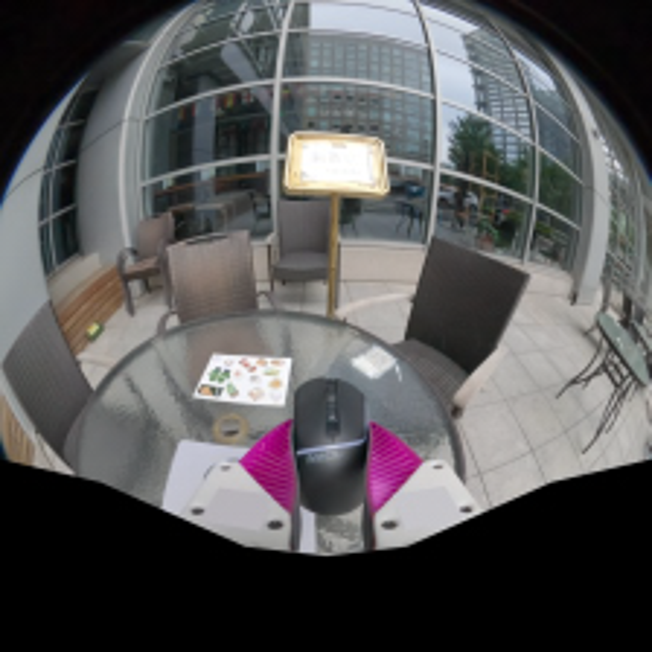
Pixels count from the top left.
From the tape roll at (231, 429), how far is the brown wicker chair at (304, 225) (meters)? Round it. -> It comes to 2.27 m.
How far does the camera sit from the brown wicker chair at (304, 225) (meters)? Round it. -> Maybe 2.38 m.
